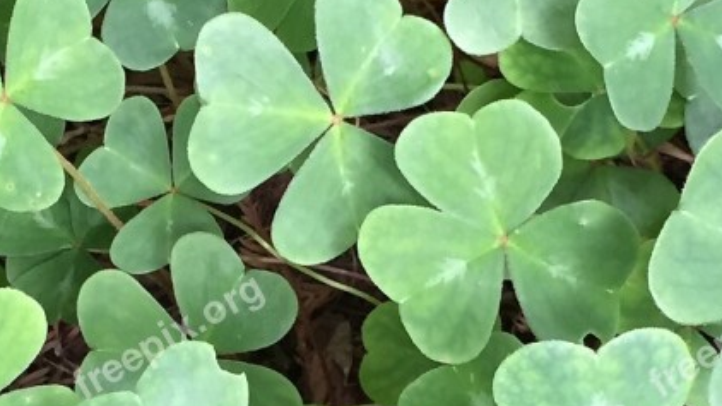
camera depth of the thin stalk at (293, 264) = 326 mm
